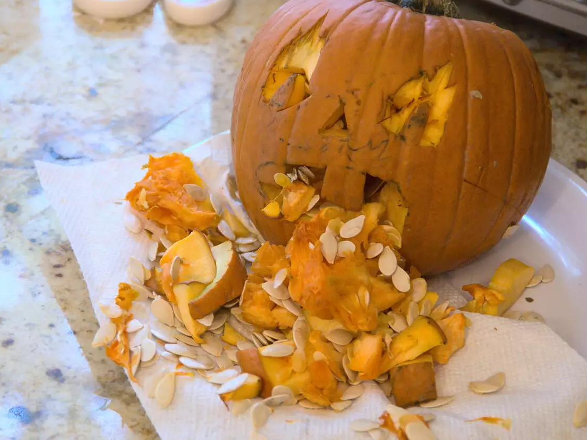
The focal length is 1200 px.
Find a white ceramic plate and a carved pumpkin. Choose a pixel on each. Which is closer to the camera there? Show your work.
White ceramic plate: at (570, 250), depth ≈ 69.6 cm
Carved pumpkin: at (395, 110), depth ≈ 62.4 cm
Depths: 62.4 < 69.6
Closer: carved pumpkin
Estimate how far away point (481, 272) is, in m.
0.692
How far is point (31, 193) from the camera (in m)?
0.746
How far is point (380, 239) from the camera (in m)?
0.630
